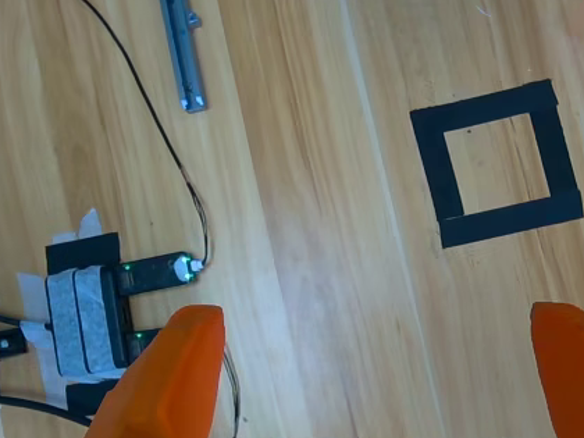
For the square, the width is 0.101 metres.
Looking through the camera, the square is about 0.389 metres away.
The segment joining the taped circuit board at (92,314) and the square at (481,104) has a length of 0.312 metres.
